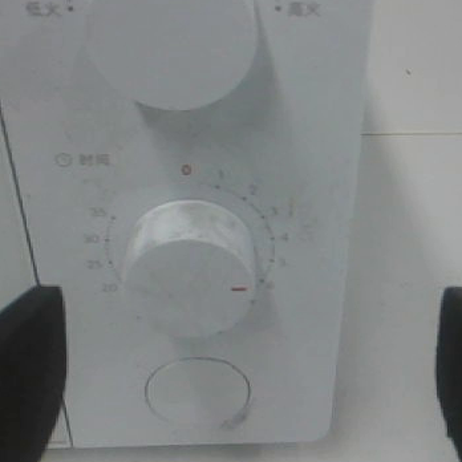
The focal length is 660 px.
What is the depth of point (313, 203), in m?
0.19
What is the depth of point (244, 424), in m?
0.24
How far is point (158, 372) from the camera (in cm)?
22.2
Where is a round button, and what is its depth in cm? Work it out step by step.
Pixel: (194, 393)
Endpoints: (145, 392), (251, 392)
Size in the image = 251 − 145 = 106 px
Actual size ≈ 3.6 cm
Depth = focal length × actual size / size in the image = 660 × 3.6 / 106 = 22.4 cm
